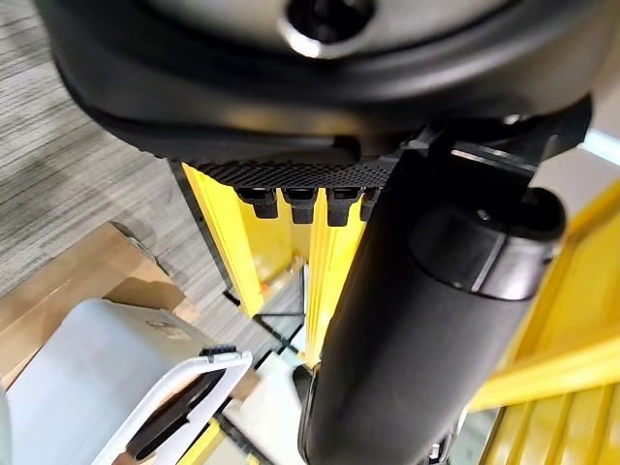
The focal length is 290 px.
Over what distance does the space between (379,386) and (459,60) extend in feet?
0.202

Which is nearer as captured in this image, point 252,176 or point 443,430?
point 443,430

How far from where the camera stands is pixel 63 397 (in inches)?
24.31

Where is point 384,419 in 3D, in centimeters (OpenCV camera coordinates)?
(1.4, 4.1, 7.0)

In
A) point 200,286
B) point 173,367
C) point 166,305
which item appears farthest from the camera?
point 200,286

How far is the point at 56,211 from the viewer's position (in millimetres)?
693

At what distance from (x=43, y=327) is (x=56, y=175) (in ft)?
1.168

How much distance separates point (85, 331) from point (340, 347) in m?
0.815

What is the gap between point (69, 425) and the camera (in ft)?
1.940

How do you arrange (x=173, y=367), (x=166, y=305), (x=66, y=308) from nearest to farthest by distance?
(x=173, y=367), (x=66, y=308), (x=166, y=305)

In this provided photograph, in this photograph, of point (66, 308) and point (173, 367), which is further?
point (66, 308)

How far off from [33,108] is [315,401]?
0.795 metres

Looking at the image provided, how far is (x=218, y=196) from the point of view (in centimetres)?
82.6

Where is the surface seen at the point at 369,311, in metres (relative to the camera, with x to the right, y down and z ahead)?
(0.009, 0.014, 0.060)

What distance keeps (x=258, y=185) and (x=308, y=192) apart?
38 mm

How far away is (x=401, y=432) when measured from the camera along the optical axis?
0.231 ft

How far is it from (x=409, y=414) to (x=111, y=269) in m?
0.870

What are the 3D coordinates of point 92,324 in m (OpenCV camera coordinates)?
(-0.521, 0.177, 0.661)

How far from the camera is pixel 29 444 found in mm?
606

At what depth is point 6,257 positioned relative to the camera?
0.654m

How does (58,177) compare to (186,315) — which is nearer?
(58,177)

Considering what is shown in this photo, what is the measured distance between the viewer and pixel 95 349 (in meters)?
0.635

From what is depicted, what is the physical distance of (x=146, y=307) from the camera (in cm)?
83.7
